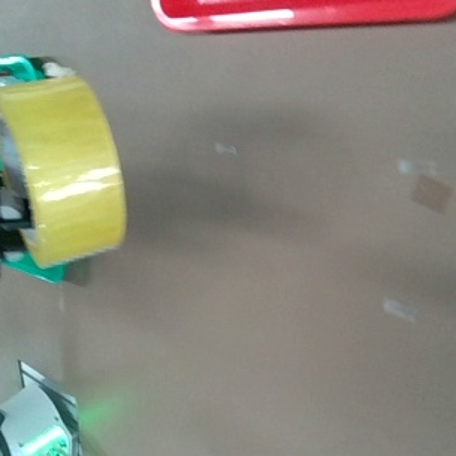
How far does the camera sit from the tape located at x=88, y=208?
About 39.7 cm.
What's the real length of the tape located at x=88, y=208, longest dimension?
About 12.7 cm.
